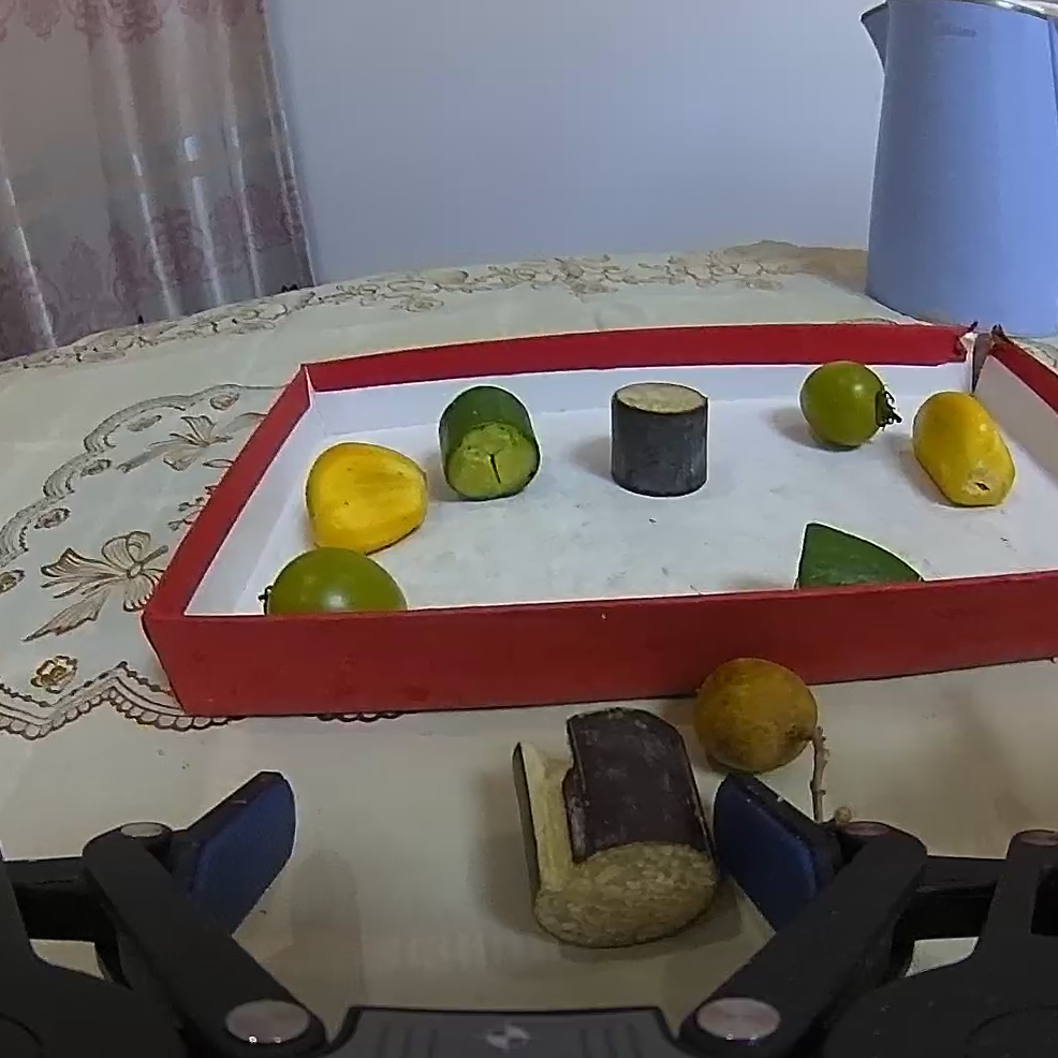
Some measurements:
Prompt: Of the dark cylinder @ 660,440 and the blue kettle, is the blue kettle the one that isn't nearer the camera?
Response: yes

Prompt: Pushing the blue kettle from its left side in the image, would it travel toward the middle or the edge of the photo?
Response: the edge

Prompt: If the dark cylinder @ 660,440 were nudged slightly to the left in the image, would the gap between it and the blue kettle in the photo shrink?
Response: no

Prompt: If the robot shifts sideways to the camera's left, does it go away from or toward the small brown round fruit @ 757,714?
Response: away from

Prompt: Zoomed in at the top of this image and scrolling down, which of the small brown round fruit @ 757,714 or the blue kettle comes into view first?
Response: the blue kettle

